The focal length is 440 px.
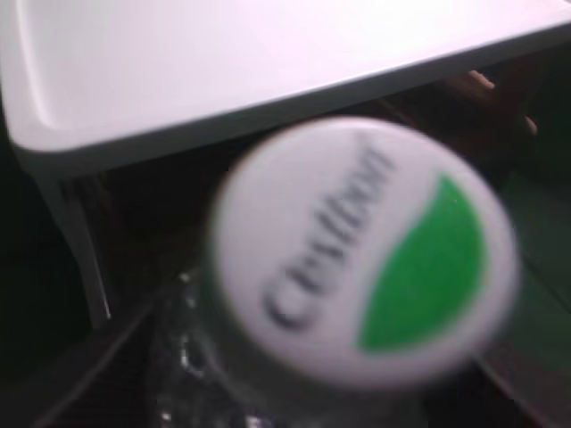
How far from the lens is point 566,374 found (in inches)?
16.22

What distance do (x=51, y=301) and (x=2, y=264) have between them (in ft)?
0.258

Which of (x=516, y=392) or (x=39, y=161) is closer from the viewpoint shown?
(x=516, y=392)

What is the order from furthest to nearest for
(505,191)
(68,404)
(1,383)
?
(505,191), (1,383), (68,404)

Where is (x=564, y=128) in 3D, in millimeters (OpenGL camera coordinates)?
(344, 87, -547)

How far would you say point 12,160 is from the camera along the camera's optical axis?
41.5 cm

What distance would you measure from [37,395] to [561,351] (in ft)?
1.591

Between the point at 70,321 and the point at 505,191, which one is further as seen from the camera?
the point at 505,191

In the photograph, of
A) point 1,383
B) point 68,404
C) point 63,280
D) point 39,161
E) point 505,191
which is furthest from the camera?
point 505,191

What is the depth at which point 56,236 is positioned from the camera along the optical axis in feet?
1.635

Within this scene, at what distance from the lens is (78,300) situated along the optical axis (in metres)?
0.459

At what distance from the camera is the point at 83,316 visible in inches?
17.59

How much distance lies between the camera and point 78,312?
45.0cm

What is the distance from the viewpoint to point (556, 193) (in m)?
0.572

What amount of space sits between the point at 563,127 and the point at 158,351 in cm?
60.3

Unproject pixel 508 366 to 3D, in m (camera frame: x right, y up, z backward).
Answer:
(0.039, -0.030, -0.078)

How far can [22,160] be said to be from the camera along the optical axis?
0.189m

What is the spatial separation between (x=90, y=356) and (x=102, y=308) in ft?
0.712

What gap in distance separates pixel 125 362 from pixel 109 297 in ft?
0.707

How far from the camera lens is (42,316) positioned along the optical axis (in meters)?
0.446

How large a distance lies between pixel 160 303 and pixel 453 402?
0.209ft

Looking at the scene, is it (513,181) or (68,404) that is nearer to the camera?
(68,404)

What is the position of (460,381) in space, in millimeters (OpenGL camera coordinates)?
(29, -30, -74)
